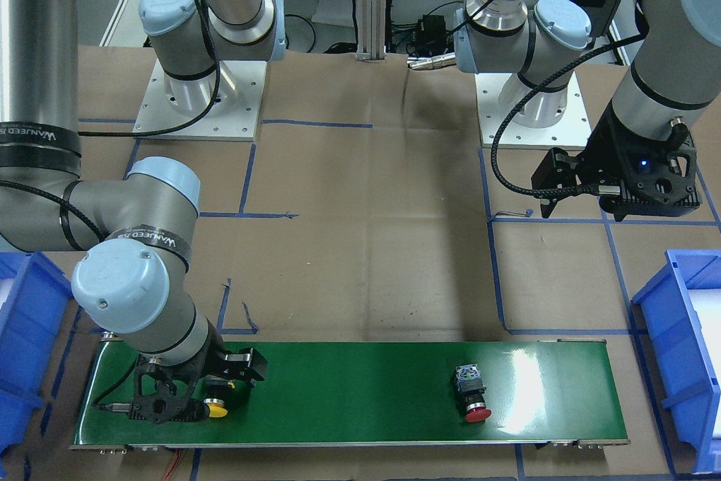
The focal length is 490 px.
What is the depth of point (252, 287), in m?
0.887
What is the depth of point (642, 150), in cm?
45.6
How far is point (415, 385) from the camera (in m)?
0.746
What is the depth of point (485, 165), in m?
1.053
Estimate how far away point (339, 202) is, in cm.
99.0
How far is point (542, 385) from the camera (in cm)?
75.3
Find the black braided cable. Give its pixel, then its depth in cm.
(522, 98), 106.4 cm
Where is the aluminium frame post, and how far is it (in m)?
(372, 14), 1.090 m
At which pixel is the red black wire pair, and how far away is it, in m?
(177, 453), 0.733 m
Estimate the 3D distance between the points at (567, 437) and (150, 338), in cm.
56.7
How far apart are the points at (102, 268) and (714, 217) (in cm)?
108.0
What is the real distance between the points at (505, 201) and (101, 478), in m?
0.830
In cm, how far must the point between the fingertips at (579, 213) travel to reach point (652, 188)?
18.2
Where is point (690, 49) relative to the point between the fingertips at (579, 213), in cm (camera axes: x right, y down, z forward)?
-0.5, -10.0, -24.6
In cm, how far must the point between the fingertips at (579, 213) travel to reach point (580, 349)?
27.1
